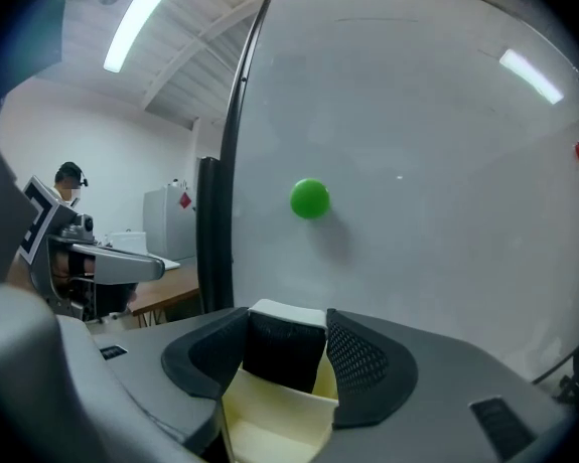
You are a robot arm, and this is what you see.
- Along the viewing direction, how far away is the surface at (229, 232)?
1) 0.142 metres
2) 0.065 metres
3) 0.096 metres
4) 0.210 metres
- 1)
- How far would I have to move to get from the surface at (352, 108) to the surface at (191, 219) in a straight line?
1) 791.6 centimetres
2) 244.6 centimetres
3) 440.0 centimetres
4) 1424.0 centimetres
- 2)
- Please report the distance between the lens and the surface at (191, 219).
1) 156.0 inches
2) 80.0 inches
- 2)
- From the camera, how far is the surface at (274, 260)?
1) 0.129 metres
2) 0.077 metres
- 1)
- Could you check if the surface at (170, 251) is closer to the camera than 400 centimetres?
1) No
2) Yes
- 2)
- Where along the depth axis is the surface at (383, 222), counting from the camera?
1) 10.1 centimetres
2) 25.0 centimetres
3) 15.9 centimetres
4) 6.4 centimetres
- 1)
